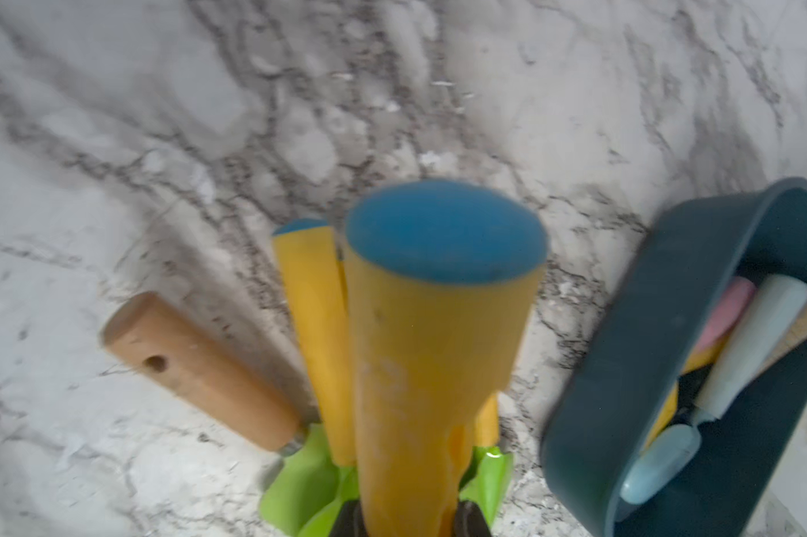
the brown wooden handle at pixel <155, 341> len: 3 inches
measured depth of the brown wooden handle at pixel <155, 341>: 5 inches
